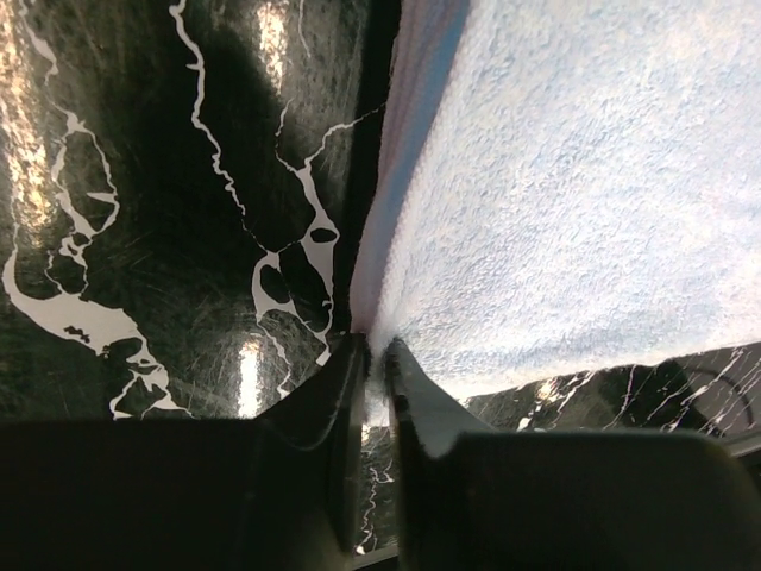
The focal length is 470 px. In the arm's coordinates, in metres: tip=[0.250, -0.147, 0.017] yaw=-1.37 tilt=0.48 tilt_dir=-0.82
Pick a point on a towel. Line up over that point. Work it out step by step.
Towel: pixel (564, 225)
Where the gripper would land: (376, 350)
Error right in the image ≈ 0.062 m
Error up in the image ≈ 0.036 m
Image right, in the arm's axes = (cos(yaw), sin(yaw)) = (cos(-1.37), sin(-1.37)) = (0.199, -0.980)
Image up, in the arm's axes = (-sin(yaw), cos(yaw)) = (0.980, 0.199)
Move = error right × image right + error up × image up = 0.062 × (0.199, -0.980) + 0.036 × (0.980, 0.199) = (0.048, -0.054) m
New position = tip + move = (0.250, -0.147) + (0.048, -0.054) = (0.298, -0.201) m
Distance to move = √(0.048² + (-0.054)²) = 0.072 m
Already lined up (within 0.02 m)? 0.072 ≥ 0.02, so no
